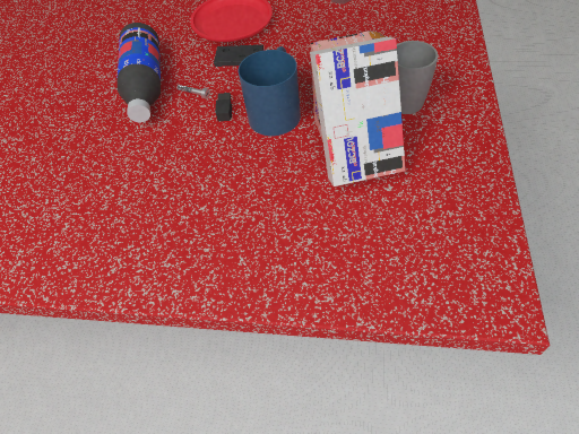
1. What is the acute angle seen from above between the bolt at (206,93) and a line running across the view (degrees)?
Approx. 23°
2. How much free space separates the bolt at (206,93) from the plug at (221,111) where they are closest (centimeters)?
Approx. 2.0 cm
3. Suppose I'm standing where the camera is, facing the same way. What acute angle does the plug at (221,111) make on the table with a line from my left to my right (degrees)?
Approx. 88°
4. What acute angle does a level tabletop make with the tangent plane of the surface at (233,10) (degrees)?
Approx. 0°
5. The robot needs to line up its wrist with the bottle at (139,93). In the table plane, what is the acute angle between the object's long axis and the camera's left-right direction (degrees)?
Approx. 79°
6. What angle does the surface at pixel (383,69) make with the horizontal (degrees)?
Approx. 61°
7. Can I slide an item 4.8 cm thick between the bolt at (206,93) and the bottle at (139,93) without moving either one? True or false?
False
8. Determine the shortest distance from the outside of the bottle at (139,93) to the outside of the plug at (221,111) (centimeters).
Approx. 8.3 cm
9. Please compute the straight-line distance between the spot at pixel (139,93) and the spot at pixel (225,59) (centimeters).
Approx. 15.9 cm
